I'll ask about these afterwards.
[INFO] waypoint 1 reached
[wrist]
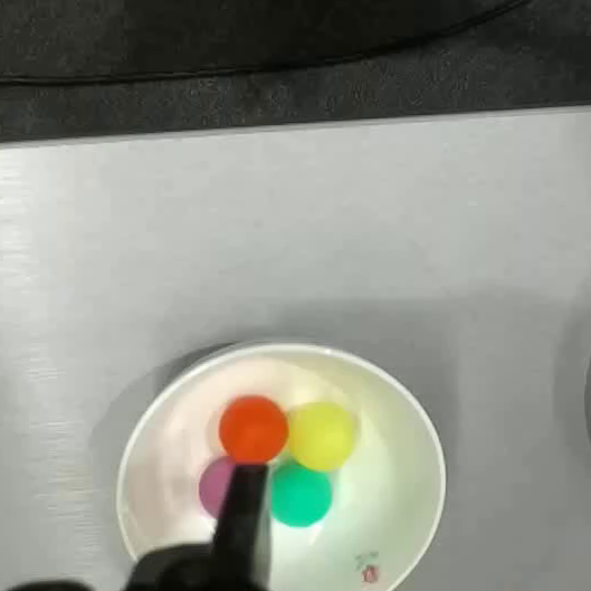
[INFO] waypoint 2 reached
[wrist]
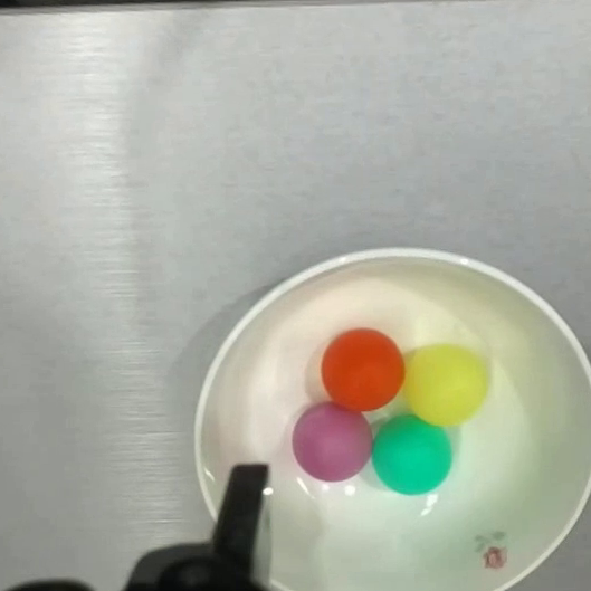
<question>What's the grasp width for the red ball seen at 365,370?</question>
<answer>3.9cm</answer>
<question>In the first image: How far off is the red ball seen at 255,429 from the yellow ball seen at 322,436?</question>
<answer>3.8cm</answer>
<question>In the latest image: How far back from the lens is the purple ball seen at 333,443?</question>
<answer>38.9cm</answer>
